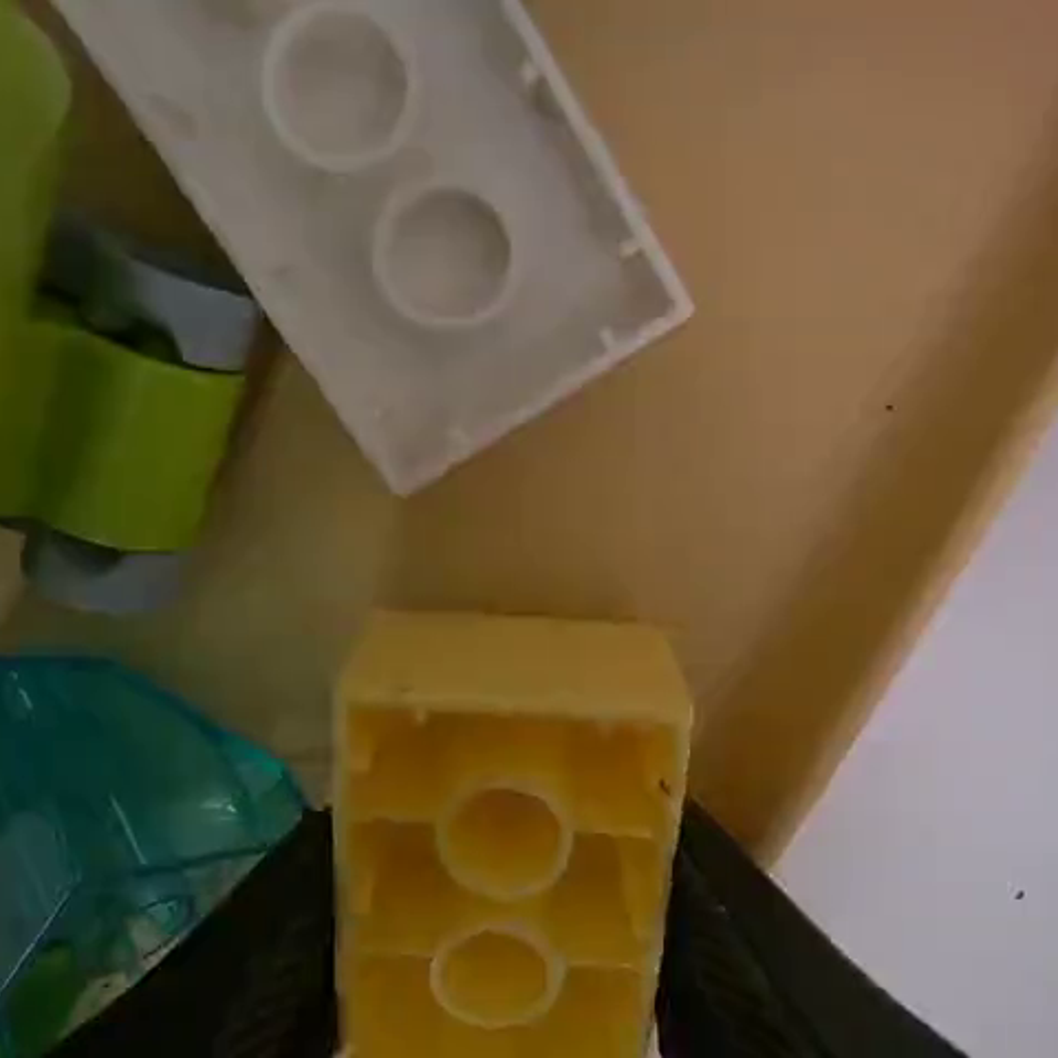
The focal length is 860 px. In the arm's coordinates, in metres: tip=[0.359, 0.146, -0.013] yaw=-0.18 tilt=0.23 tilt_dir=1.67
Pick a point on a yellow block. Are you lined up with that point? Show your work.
Yellow block: pixel (514, 772)
Where the gripper would land: (501, 849)
Offset right in the image ~ 0.003 m
Offset up in the image ~ 0.018 m
Image right, in the arm's axes = (cos(yaw), sin(yaw)) = (cos(-0.18), sin(-0.18)) = (0.984, -0.179)
Image up, in the arm's axes = (-sin(yaw), cos(yaw)) = (0.179, 0.984)
Move = offset right * image right + offset up * image up = 0.003 * (0.984, -0.179) + 0.018 * (0.179, 0.984) = (0.006, 0.017) m
Target = tip + move = (0.359, 0.146) + (0.006, 0.017) = (0.365, 0.163) m
Distance to move = sqrt(0.006**2 + 0.017**2) = 0.018 m
Lined up (within 0.02 m)? 0.018 < 0.02, so yes
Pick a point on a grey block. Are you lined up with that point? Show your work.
Grey block: pixel (369, 210)
Where the gripper would land: (501, 849)
Offset right in the image ~ -0.011 m
Offset up in the image ~ 0.066 m
Image right, in the arm's axes = (cos(yaw), sin(yaw)) = (cos(-0.18), sin(-0.18)) = (0.984, -0.179)
Image up, in the arm's axes = (-sin(yaw), cos(yaw)) = (0.179, 0.984)
Move = offset right * image right + offset up * image up = -0.011 * (0.984, -0.179) + 0.066 * (0.179, 0.984) = (0.001, 0.067) m
Target = tip + move = (0.359, 0.146) + (0.001, 0.067) = (0.360, 0.213) m
Distance to move = sqrt(0.001**2 + 0.067**2) = 0.067 m
Lined up (within 0.02 m)? 0.067 >= 0.02, so no
